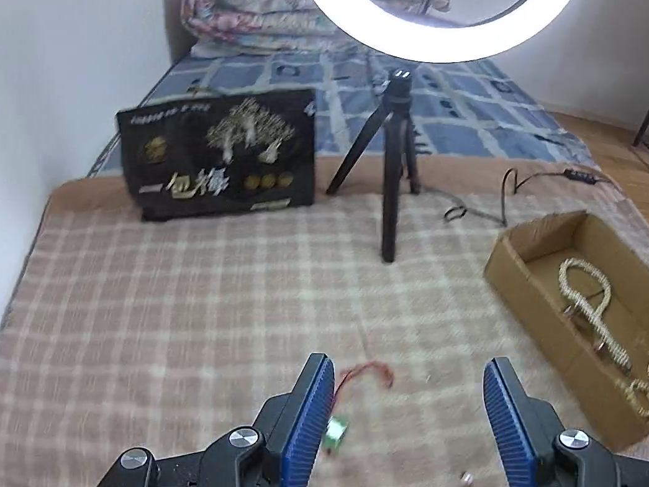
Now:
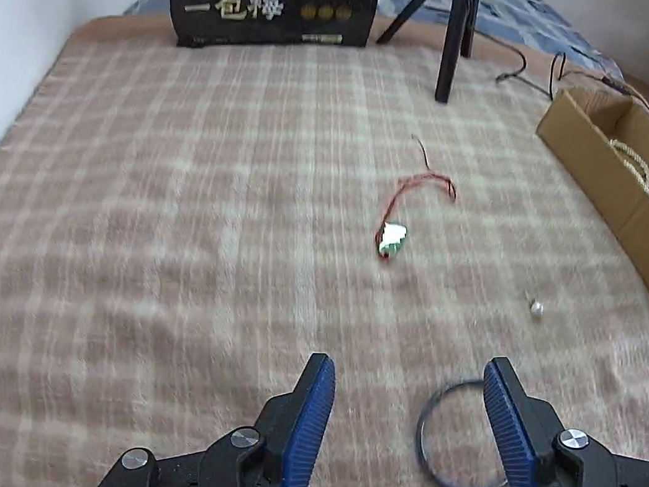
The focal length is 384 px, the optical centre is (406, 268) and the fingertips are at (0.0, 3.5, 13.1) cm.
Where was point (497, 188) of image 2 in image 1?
[436, 359]
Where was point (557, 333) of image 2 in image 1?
out of view
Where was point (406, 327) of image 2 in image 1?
out of view
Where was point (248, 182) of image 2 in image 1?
[213, 386]
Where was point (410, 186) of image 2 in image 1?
[352, 376]
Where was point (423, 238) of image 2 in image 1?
[363, 428]
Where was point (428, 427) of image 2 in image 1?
out of view
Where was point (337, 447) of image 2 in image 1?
out of view
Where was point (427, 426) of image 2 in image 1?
out of view
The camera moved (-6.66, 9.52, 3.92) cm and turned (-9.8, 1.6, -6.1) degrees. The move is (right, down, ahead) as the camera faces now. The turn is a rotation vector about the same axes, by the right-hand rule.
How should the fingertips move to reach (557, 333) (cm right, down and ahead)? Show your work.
In image 1: out of view, so can't triangulate
Depth ≈ 25.5 cm
Right of the camera ≈ 10.7 cm
Down from the camera ≈ 4.7 cm
Offset = (right, down, depth) - fingertips = (10.7, 4.7, 25.5) - (0.0, 3.5, 13.1) = (10.7, 1.2, 12.4) cm
Would closing now pinch that exact spot? no
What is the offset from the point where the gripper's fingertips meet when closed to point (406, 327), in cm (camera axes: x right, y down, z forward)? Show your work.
In image 1: out of view, so can't triangulate
Depth ≈ 22.9 cm
Right of the camera = (x - centre x) × depth / focal length = (406 - 406) × 22.9 / 384 = 0.0 cm
Down from the camera = (y - centre y) × depth / focal length = (327 - 268) × 22.9 / 384 = 3.5 cm
Offset = (right, down, depth) - fingertips = (0.0, 3.5, 22.9) - (0.0, 3.5, 13.1) = (0.0, 0.0, 9.8) cm
Would closing now pinch that exact spot? no
